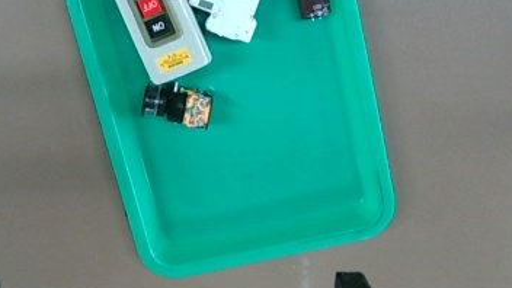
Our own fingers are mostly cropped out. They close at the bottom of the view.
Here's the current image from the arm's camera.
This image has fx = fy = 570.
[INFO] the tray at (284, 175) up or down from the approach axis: down
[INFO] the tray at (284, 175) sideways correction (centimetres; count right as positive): +8.9
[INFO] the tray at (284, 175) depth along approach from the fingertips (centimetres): 41.1
